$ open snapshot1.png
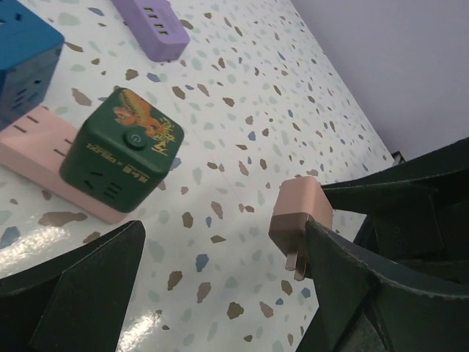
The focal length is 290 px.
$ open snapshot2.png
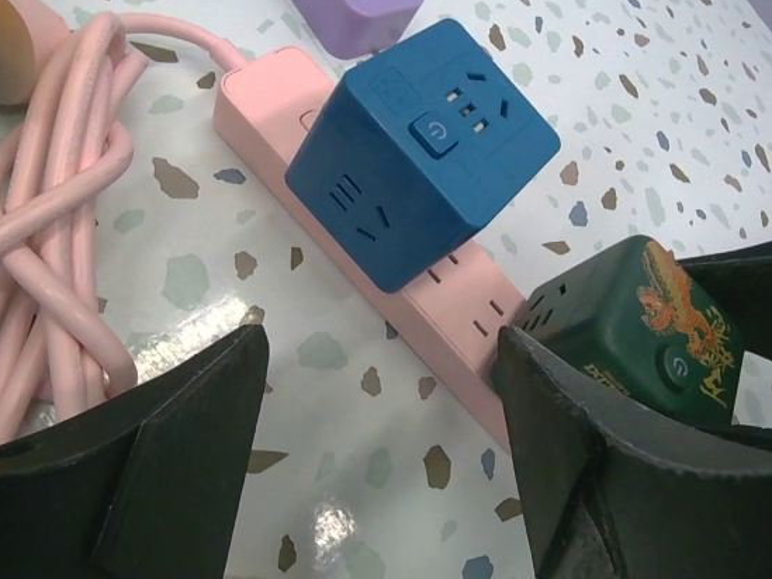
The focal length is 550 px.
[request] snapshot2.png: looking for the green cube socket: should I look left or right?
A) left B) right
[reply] B
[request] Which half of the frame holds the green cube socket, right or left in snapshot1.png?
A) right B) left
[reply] B
